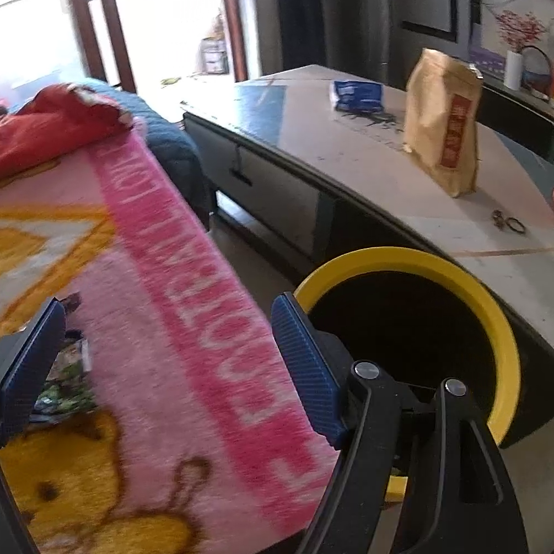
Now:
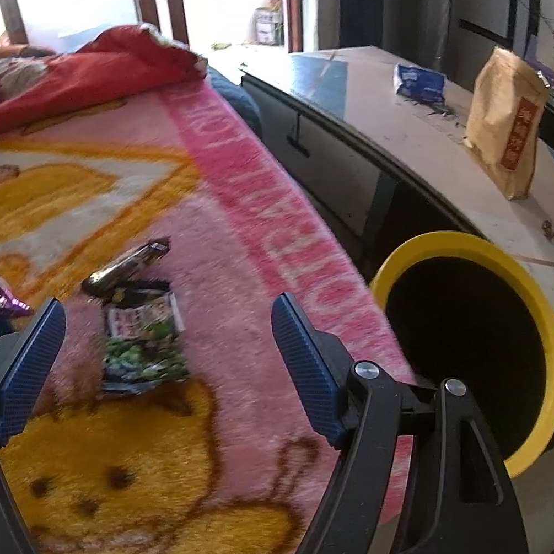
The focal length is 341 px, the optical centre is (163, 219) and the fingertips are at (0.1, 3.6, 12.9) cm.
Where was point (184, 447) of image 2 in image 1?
[96, 466]
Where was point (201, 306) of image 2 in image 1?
[108, 349]
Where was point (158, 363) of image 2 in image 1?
[71, 398]
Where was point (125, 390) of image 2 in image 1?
[45, 421]
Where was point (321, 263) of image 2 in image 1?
[217, 302]
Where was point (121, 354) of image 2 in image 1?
[42, 392]
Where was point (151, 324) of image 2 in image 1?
[65, 367]
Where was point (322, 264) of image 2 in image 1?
[217, 303]
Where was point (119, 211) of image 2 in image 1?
[46, 271]
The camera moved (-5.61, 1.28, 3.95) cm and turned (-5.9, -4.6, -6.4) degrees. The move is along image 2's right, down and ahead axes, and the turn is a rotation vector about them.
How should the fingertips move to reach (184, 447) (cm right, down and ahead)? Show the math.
Same point in image 1: (96, 466)
Lens distortion: too large to triangulate
Depth ~ 15.2 cm
Right of the camera ~ 1.1 cm
Down from the camera ~ 12.2 cm
Offset = (right, down, depth) - fingertips = (1.1, 12.2, 15.2) - (0.1, 3.6, 12.9) = (1.0, 8.6, 2.3) cm
Is that point where the fingertips would close? no
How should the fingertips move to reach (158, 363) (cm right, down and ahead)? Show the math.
Same point in image 1: (71, 398)
Lens distortion: too large to triangulate
Depth ~ 18.6 cm
Right of the camera ~ -0.3 cm
Down from the camera ~ 8.4 cm
Offset = (right, down, depth) - fingertips = (-0.3, 8.4, 18.6) - (0.1, 3.6, 12.9) = (-0.4, 4.8, 5.7) cm
Is that point where the fingertips would close? no
